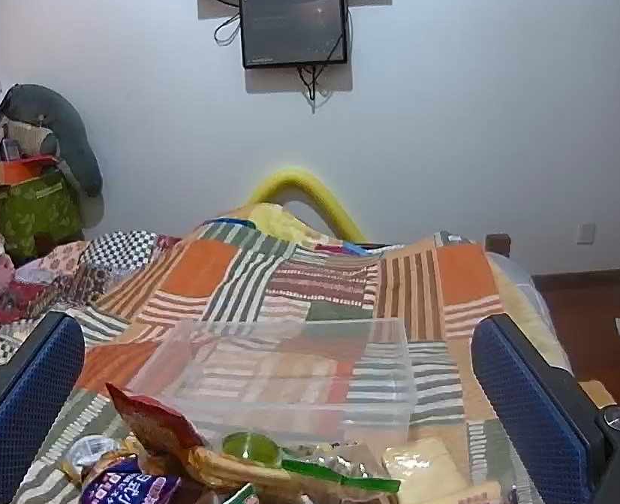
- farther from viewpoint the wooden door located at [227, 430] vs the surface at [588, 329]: no wooden door in view
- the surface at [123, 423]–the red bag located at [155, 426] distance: 0.17m
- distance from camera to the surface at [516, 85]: 1.58m
